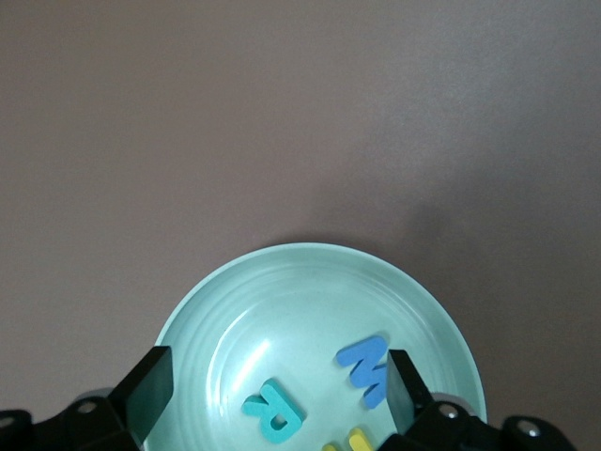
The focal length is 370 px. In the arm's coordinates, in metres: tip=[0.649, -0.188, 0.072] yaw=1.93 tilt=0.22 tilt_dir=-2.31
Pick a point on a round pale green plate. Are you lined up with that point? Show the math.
Round pale green plate: pixel (274, 315)
Where the gripper would land: (299, 337)
Offset right in the image ~ -0.016 m
Offset up in the image ~ 0.015 m
Image right, in the arm's axes = (cos(yaw), sin(yaw)) = (cos(1.93), sin(1.93)) = (-0.352, 0.936)
Image up, in the arm's axes = (-sin(yaw), cos(yaw)) = (-0.936, -0.352)
Move = offset right * image right + offset up * image up = -0.016 * (-0.352, 0.936) + 0.015 * (-0.936, -0.352) = (-0.008, -0.020) m
Target = tip + move = (0.649, -0.188) + (-0.008, -0.020) = (0.641, -0.208) m
Length of the move = sqrt((-0.008)**2 + (-0.020)**2) = 0.022 m
Lined up (within 0.02 m)? 0.022 >= 0.02, so no
